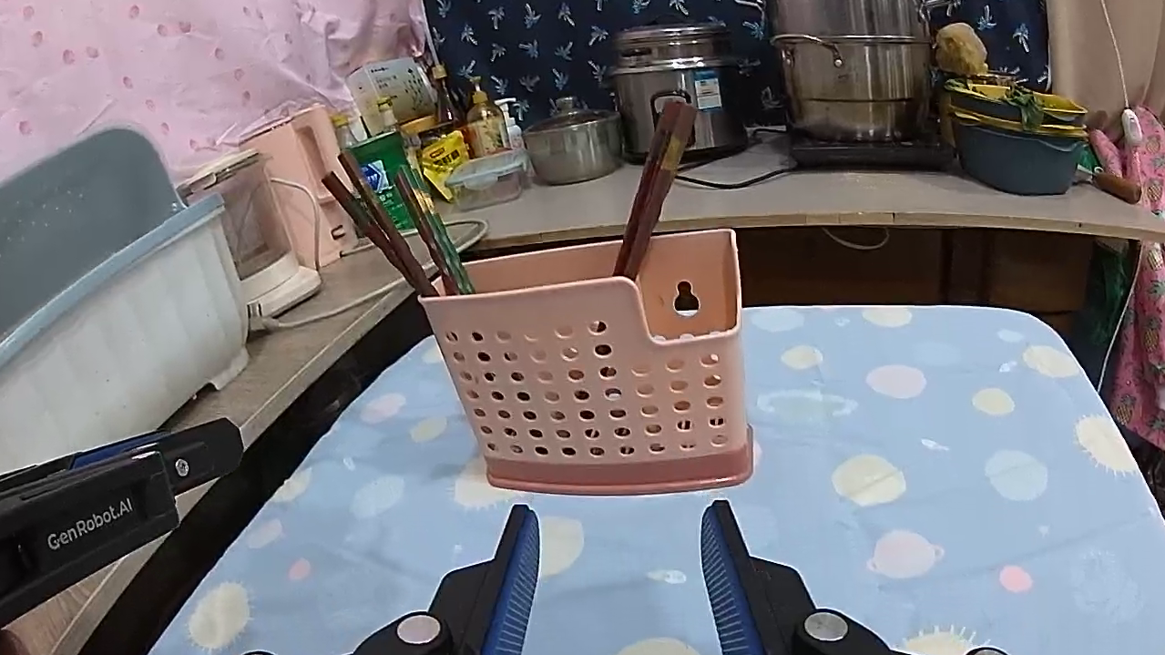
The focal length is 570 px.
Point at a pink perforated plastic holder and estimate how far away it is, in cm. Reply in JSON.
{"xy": [593, 381], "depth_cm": 32.1}
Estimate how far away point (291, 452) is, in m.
0.528
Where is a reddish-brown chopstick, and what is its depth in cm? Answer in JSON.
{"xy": [679, 117], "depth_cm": 27.9}
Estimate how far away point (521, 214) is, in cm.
86.6
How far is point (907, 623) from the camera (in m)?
0.236
